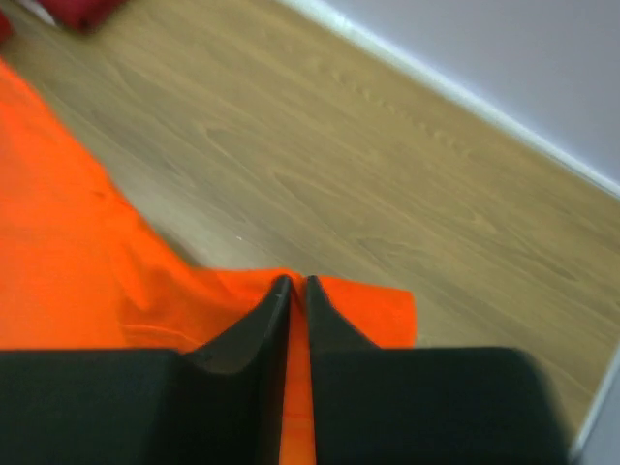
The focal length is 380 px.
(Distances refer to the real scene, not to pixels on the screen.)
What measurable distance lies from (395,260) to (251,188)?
0.642ft

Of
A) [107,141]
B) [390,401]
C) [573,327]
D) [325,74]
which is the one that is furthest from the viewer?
[325,74]

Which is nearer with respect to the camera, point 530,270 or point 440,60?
point 530,270

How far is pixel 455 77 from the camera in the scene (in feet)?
1.715

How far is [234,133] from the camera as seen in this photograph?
494mm

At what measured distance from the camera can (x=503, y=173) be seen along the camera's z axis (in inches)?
19.37

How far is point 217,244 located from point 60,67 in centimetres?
34.3

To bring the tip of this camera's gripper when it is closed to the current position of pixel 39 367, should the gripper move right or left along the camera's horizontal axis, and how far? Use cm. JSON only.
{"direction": "left", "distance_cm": 1.8}

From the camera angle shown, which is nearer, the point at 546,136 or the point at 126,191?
the point at 126,191

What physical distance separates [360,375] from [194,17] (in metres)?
0.639

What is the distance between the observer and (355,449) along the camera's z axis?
2.9 centimetres

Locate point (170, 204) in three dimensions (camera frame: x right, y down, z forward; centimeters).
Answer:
(-17.2, -3.6, 46.1)

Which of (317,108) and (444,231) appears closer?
(444,231)

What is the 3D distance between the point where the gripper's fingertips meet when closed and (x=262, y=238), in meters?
0.308

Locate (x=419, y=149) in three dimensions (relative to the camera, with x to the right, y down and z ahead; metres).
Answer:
(0.141, -0.111, 0.498)

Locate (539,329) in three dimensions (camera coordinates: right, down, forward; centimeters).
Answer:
(26.0, 10.9, 43.2)

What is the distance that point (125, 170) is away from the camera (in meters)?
0.472

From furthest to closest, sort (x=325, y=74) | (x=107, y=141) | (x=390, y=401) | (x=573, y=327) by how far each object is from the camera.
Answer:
(x=325, y=74), (x=107, y=141), (x=573, y=327), (x=390, y=401)

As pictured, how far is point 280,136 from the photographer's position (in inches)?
19.52

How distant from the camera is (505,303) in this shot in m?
0.440

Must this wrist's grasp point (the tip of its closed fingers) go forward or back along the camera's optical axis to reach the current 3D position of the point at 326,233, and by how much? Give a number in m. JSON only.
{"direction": "forward", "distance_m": 0.308}

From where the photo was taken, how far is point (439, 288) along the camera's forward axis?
442 mm

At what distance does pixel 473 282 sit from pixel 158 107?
0.457 m

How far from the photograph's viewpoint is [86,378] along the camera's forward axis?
33mm

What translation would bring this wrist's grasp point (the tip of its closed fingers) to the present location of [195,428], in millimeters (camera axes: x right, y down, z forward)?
(-6, 0, -111)

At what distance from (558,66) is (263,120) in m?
0.354

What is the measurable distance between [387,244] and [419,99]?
21.8 cm
